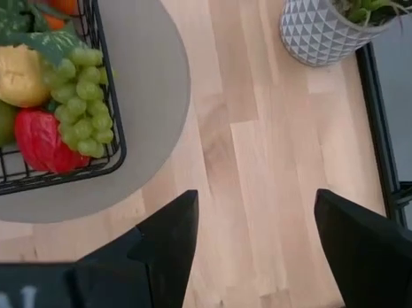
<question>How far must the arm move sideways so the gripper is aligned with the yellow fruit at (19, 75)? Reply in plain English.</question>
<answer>Measured sideways from the fingers, the position of the yellow fruit at (19, 75) is 7.7 inches to the left.</answer>
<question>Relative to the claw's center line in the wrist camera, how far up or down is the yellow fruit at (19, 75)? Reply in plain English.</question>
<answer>In the end effector frame, the vertical misalignment between the approach axis and the yellow fruit at (19, 75) is 1.4 inches up.</answer>
